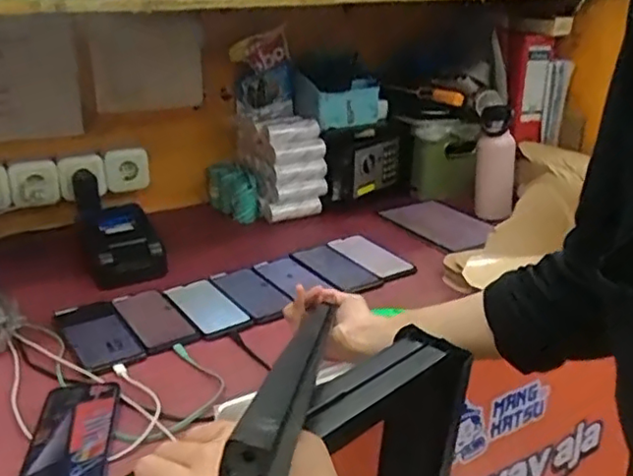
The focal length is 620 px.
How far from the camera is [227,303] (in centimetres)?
93.4

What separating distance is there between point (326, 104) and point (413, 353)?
0.847 meters

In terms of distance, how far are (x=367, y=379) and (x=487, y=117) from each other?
0.901m

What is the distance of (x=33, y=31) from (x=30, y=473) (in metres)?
0.754

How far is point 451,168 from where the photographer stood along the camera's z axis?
130.8 centimetres

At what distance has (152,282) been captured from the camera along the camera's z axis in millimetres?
980

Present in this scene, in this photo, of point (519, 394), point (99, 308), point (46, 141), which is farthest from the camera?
point (46, 141)

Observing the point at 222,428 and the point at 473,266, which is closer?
the point at 222,428

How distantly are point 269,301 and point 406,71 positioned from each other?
1.848 feet

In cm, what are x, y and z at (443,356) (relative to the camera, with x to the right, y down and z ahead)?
(8.7, 8.1, 42.9)

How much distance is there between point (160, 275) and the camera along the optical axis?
39.31 inches

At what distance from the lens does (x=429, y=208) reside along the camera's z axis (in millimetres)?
1307

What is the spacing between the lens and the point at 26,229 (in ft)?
3.824

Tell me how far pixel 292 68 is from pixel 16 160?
538 millimetres

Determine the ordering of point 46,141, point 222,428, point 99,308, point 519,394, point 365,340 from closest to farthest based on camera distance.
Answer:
point 222,428
point 365,340
point 519,394
point 99,308
point 46,141

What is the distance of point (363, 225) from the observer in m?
1.221

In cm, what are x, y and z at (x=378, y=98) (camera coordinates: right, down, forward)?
(12.6, -28.1, 126.3)

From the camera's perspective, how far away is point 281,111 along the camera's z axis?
1262 mm

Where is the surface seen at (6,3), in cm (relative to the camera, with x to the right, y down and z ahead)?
(-35.7, -27.0, 71.8)

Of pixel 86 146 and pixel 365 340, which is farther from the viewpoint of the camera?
pixel 86 146

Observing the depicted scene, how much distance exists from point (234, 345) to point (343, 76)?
0.692m

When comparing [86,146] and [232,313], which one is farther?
[86,146]

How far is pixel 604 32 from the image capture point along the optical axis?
1.187 meters
